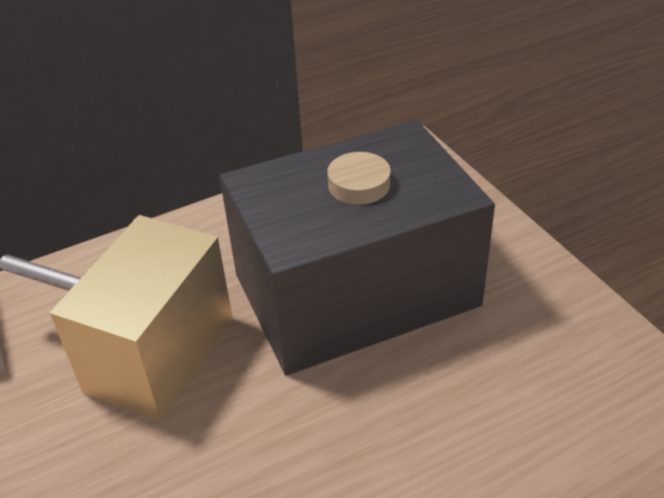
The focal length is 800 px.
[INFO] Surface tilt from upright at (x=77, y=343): 0 deg
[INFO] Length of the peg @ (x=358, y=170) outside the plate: 0.3in
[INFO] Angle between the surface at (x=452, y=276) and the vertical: 0 deg
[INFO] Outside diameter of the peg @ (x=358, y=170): 1.0in
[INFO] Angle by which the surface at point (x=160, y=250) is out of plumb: 90 deg
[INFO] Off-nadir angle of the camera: 47 deg
